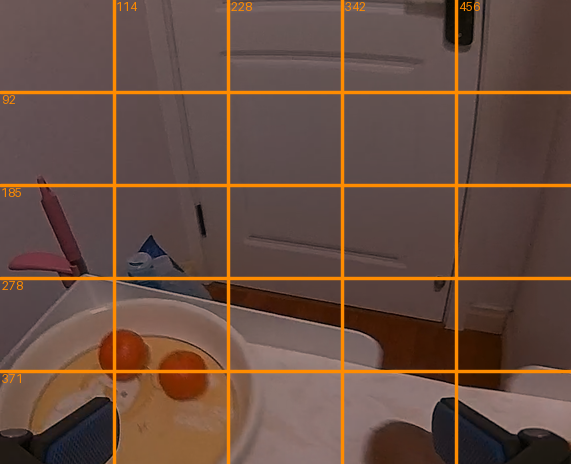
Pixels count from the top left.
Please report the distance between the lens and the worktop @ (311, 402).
353 mm
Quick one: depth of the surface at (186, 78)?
1273 mm
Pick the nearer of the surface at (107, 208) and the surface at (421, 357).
the surface at (107, 208)
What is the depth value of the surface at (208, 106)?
1303 mm
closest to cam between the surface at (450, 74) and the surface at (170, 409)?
the surface at (170, 409)
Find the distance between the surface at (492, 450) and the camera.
94 mm
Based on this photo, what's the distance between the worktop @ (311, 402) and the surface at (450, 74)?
924 mm
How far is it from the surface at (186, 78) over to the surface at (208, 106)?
96 mm
